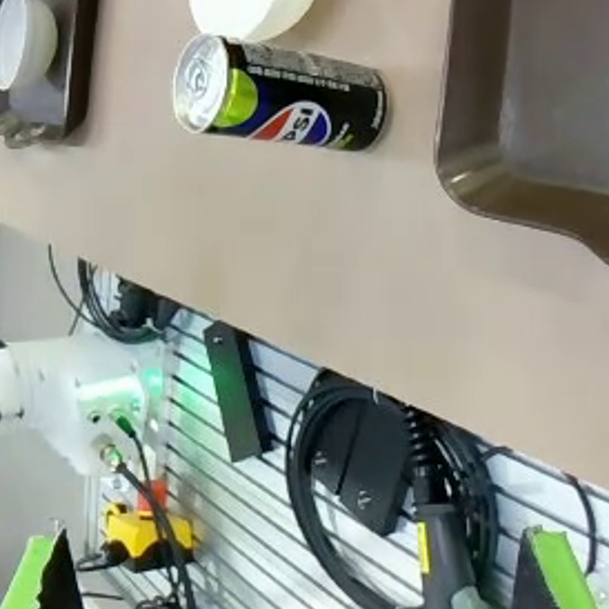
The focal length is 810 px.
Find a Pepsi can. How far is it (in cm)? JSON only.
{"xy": [234, 90], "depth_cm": 38.8}
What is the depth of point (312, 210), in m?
0.515
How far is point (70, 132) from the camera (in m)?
0.789
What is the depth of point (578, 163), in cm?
35.3
